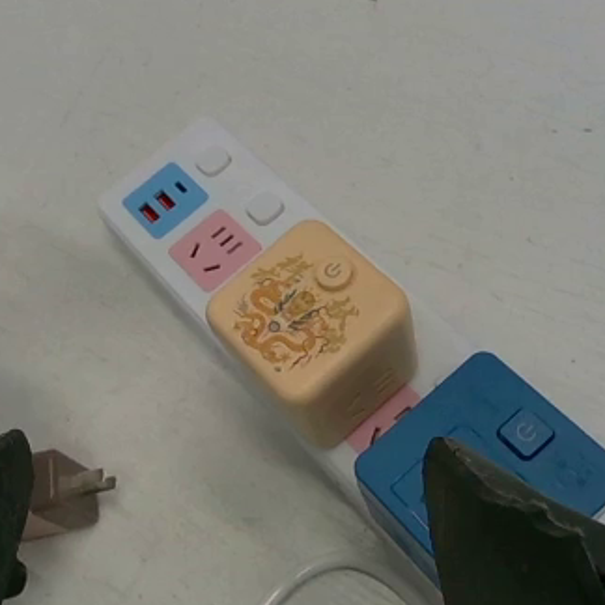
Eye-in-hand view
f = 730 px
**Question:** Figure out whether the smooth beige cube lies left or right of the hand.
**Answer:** Right.

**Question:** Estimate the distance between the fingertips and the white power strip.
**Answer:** ~22.5 cm.

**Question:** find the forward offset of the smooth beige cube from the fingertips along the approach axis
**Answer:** ~9.2 cm.

